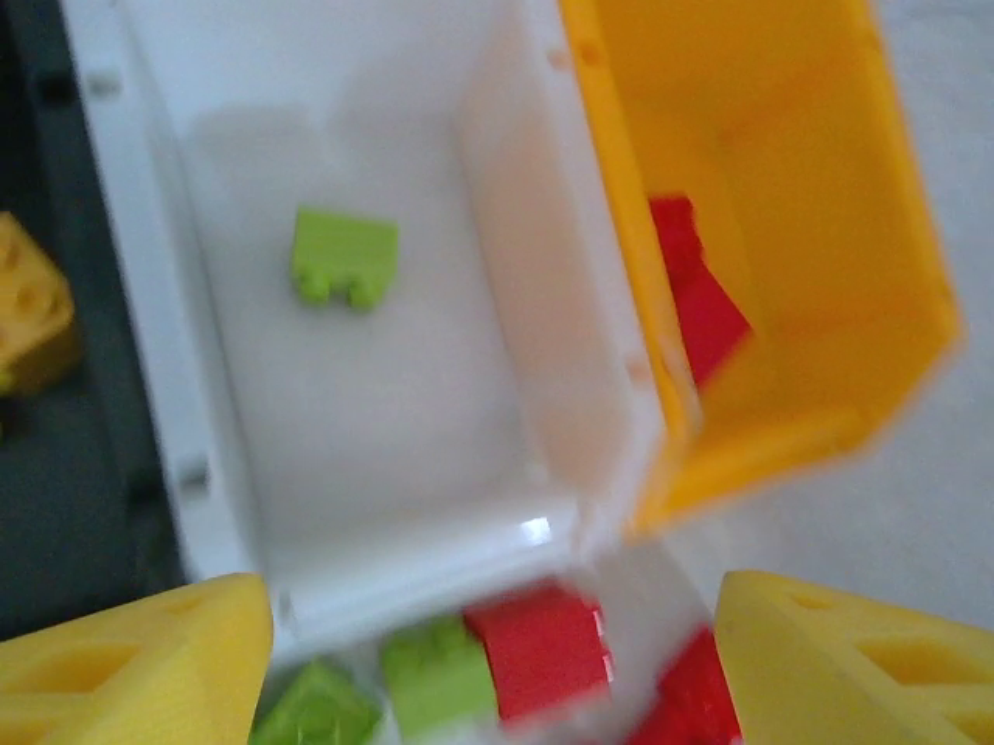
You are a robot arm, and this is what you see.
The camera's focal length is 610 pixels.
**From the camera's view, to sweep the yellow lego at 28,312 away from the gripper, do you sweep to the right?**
No

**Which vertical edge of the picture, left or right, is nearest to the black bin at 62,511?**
Left

